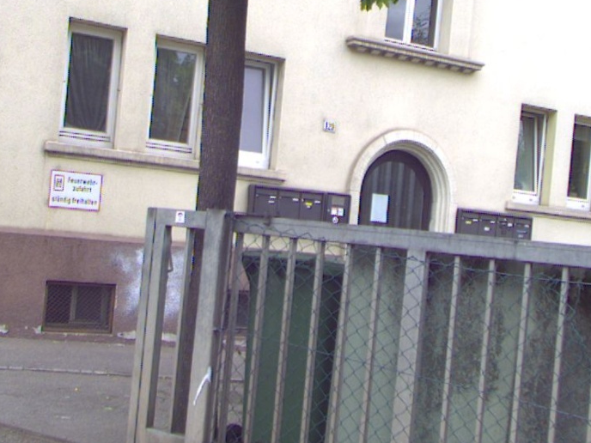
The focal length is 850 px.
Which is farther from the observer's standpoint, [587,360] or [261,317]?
[261,317]

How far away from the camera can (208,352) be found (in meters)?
8.44

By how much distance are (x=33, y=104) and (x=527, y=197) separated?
6076 millimetres

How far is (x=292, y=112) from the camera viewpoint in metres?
8.96

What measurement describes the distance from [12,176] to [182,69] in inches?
91.9

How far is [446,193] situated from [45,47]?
4.72m

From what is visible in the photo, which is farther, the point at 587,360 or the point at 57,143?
the point at 57,143

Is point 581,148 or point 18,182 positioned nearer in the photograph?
point 18,182

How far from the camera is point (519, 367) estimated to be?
3384 millimetres

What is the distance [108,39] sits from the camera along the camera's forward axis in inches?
323

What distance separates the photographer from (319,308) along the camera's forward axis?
3715 millimetres

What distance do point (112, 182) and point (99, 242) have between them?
1.89ft

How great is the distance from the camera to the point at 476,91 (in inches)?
393

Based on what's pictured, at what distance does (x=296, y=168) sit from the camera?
29.5ft

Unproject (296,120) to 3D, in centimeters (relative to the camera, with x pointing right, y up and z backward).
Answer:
(1, 103, -898)

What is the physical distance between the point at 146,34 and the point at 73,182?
155 cm

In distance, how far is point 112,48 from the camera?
8.17 meters

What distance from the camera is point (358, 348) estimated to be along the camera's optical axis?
371cm

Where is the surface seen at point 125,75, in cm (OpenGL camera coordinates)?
(-164, 136, -812)

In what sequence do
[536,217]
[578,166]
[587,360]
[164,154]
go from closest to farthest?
[587,360]
[164,154]
[536,217]
[578,166]

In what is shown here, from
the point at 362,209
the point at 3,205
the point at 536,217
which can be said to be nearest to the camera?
the point at 3,205

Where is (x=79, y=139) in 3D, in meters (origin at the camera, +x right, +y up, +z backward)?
(-2.08, 0.76, -8.09)

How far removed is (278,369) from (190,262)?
4.23 m
